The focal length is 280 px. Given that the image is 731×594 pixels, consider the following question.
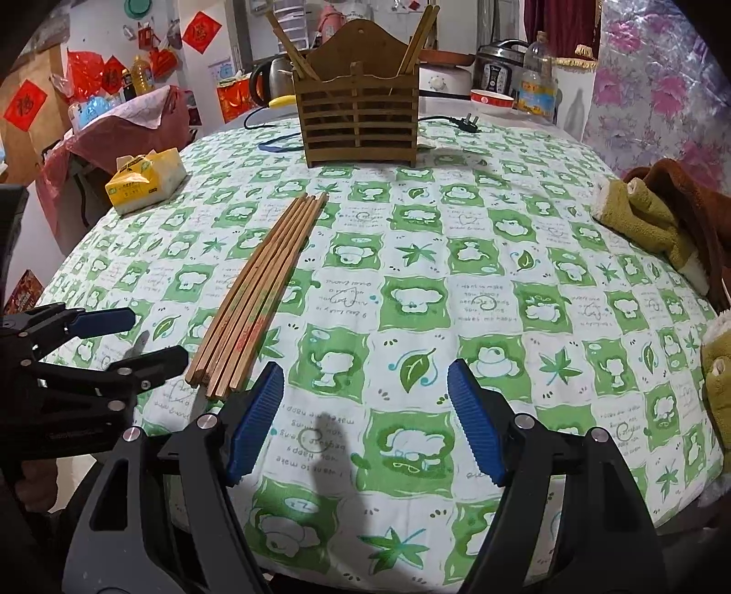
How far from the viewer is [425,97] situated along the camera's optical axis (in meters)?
0.700

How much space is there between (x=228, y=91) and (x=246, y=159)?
5.896 feet

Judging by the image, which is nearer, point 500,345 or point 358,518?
point 358,518

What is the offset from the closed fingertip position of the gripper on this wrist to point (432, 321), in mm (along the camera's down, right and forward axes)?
(-18, 40, 40)

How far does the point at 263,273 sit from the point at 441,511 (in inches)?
7.65

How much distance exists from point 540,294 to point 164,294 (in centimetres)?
30.3

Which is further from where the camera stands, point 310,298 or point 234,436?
point 310,298

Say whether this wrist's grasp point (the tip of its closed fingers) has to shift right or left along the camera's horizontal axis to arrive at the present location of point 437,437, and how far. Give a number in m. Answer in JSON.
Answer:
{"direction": "right", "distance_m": 0.034}

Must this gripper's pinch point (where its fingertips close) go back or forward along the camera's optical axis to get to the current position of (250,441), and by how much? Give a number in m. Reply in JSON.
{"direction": "back", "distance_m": 0.056}

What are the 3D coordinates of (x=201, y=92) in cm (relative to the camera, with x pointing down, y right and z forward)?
(-181.0, -148.7, 172.4)

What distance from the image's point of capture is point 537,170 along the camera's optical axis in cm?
31.5

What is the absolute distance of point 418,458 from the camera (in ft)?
0.381

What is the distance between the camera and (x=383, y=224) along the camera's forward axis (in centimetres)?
23.9

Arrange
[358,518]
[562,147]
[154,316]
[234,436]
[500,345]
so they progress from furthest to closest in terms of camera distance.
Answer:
[562,147], [154,316], [500,345], [358,518], [234,436]

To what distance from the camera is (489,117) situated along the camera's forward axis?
1.839ft

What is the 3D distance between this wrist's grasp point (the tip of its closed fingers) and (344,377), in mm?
26

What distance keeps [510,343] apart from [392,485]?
0.106 metres

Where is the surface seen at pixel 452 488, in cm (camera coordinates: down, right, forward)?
(9.2, 4.0, 10.4)

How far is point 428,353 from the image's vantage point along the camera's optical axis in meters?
0.155

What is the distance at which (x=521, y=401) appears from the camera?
0.129 m

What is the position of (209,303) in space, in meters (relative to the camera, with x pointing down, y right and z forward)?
(0.008, -0.120, 0.191)

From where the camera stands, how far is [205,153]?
0.456 metres

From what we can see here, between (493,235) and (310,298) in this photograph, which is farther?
(493,235)

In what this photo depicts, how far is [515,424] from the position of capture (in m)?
0.069

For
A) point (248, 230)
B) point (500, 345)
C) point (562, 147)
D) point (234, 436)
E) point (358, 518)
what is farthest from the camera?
point (562, 147)

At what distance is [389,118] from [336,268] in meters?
0.208

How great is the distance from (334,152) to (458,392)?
0.319m
